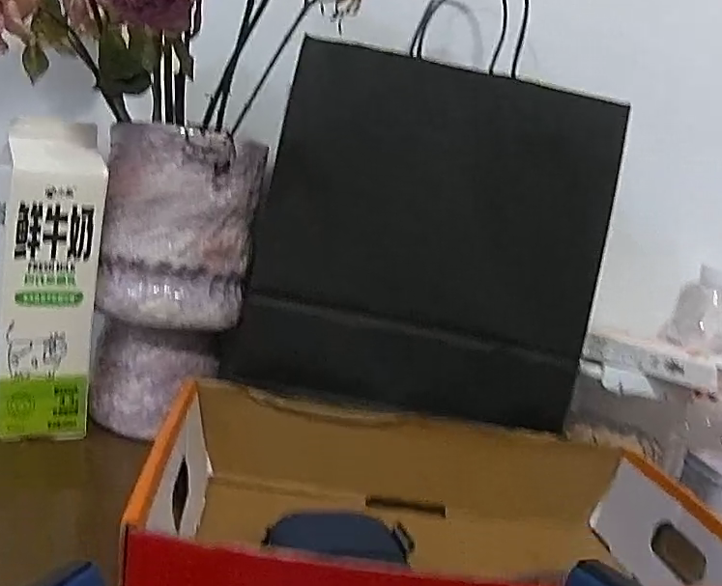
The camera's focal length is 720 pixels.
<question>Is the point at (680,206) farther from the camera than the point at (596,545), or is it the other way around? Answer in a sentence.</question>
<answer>Between the point at (680,206) and the point at (596,545), the more distant from the lens is the point at (680,206).</answer>
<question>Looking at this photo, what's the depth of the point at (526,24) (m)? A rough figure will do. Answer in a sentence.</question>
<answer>The range from the camera to the point at (526,24) is 0.63 meters.</answer>
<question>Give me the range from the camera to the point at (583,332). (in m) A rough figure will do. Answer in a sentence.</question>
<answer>The distance between the lens and the point at (583,332) is 0.53 meters.</answer>
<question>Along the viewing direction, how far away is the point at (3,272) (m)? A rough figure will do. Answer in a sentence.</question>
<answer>Relative to the camera, the point at (3,272) sits at a depth of 0.46 meters.</answer>
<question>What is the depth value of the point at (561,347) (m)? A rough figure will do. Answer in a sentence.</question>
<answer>The z-distance from the camera to the point at (561,347) is 0.54 meters.</answer>
